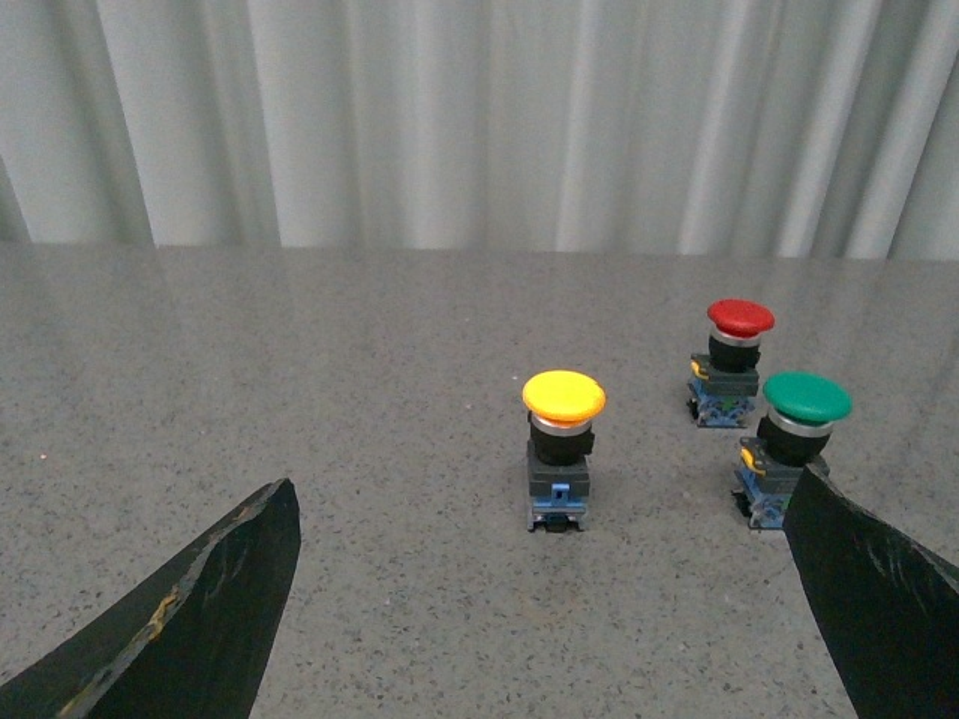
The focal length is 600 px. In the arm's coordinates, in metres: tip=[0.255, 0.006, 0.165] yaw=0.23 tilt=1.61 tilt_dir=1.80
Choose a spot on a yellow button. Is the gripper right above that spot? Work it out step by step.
Yellow button: at (564, 445)
Going straight down, the gripper lands: below the image
Gap right in the image ~ 0.031 m
Gap up in the image ~ 0.146 m
Image right, in the arm's axes = (cos(yaw), sin(yaw)) = (cos(0.23), sin(0.23)) = (0.974, 0.228)
Image up, in the arm's axes = (-sin(yaw), cos(yaw)) = (-0.228, 0.974)
Move = gap right * image right + gap up * image up = 0.031 * (0.974, 0.228) + 0.146 * (-0.228, 0.974) = (-0.003, 0.149) m
New position = tip + move = (0.255, 0.006) + (-0.003, 0.149) = (0.252, 0.155) m
Distance to move = sqrt((-0.003)**2 + 0.149**2) = 0.149 m
Lined up (within 0.02 m)? 0.149 >= 0.02, so no
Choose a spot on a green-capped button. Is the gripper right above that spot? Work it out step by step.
Green-capped button: at (794, 442)
Going straight down, the gripper lands: below the image
Gap right in the image ~ 0.139 m
Gap up in the image ~ 0.147 m
Image right, in the arm's axes = (cos(yaw), sin(yaw)) = (cos(0.23), sin(0.23)) = (0.974, 0.228)
Image up, in the arm's axes = (-sin(yaw), cos(yaw)) = (-0.228, 0.974)
Move = gap right * image right + gap up * image up = 0.139 * (0.974, 0.228) + 0.147 * (-0.228, 0.974) = (0.102, 0.175) m
New position = tip + move = (0.255, 0.006) + (0.102, 0.175) = (0.357, 0.181) m
Distance to move = sqrt(0.102**2 + 0.175**2) = 0.203 m
Lined up (within 0.02 m)? 0.203 >= 0.02, so no
